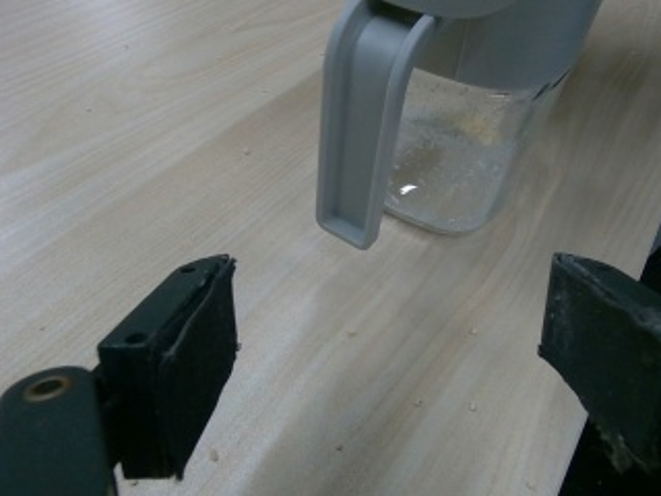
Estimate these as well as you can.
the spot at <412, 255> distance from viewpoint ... 0.18 m
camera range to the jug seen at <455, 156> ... 0.15 m
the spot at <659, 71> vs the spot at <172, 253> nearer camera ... The spot at <172, 253>
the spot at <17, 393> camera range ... 0.06 m
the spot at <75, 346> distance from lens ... 0.15 m
